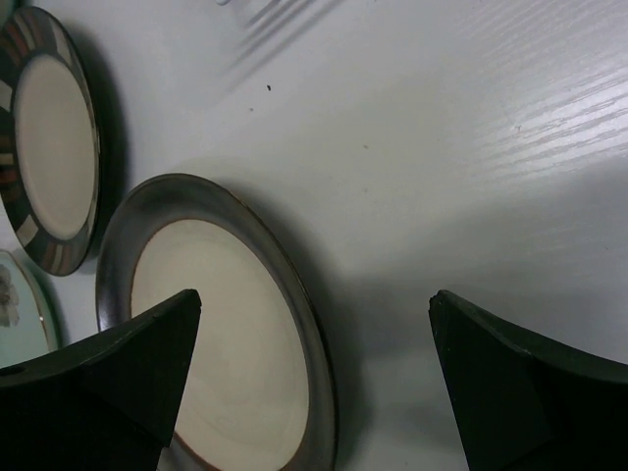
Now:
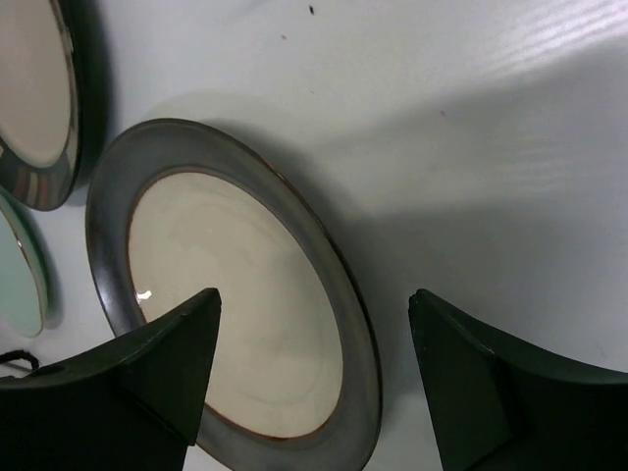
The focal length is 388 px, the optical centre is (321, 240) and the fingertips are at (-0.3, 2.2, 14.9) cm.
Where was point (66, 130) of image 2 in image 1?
[88, 205]
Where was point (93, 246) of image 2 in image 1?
[100, 298]
